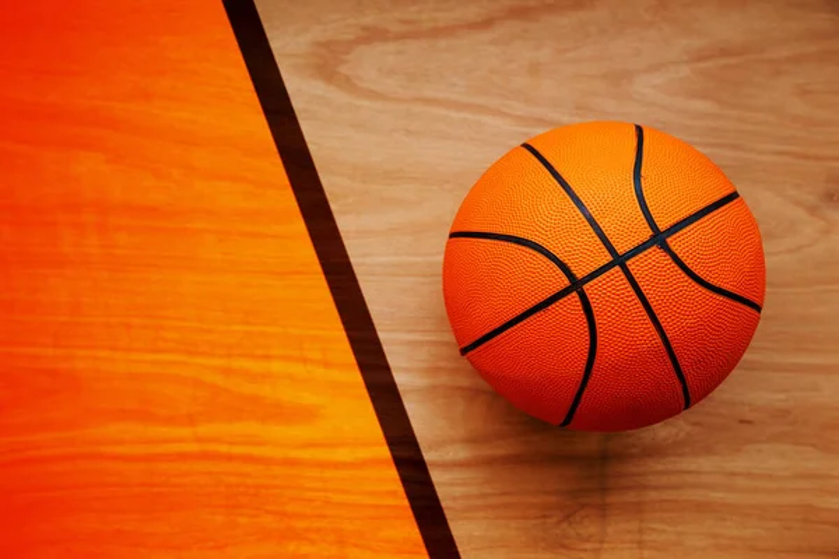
<question>Estimate how far from the lens the orange basketball at (603, 276) is.</question>
<answer>35.5 inches.</answer>
<question>Let me know the depth of the point at (109, 25).</question>
<answer>46.2 inches.</answer>
<question>Need depth of the point at (214, 35) from the camera.</question>
<answer>46.5 inches.</answer>
<question>what is distance of the point at (361, 13) to the camera</question>
<answer>46.5 inches.</answer>
<question>Say the depth of the point at (116, 227).</question>
<answer>44.2 inches.</answer>
